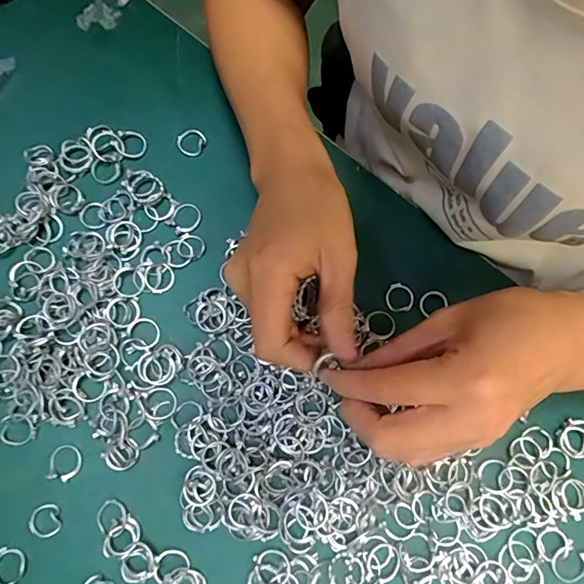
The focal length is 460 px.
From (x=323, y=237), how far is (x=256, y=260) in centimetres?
3.7

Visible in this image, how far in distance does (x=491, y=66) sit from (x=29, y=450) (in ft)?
1.20

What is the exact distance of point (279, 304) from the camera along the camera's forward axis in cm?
21.4

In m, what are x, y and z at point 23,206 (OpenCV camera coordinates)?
(-0.193, -0.062, 0.349)

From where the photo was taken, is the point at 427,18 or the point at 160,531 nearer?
the point at 427,18

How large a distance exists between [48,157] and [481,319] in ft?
1.09

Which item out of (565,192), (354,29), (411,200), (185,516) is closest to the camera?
(565,192)

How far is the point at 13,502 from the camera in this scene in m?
0.32

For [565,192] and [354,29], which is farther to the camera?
[354,29]

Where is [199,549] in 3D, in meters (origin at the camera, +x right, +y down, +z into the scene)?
(-0.059, 0.168, 0.305)

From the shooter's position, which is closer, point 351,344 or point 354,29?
point 351,344

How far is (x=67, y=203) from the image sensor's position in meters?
0.36

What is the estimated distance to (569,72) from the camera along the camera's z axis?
0.628 ft

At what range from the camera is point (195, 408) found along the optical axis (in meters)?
0.32

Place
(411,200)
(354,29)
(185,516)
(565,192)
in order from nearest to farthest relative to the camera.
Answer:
(565,192) → (354,29) → (185,516) → (411,200)

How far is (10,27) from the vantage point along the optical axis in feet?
1.28

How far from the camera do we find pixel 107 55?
375 millimetres

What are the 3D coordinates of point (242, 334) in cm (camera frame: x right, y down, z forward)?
(-3.4, 3.0, 32.5)

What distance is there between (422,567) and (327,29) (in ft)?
1.76

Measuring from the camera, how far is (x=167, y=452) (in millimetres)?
319

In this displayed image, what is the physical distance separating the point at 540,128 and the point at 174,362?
0.26 m

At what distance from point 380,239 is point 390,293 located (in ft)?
0.13

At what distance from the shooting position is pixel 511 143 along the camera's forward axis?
216mm
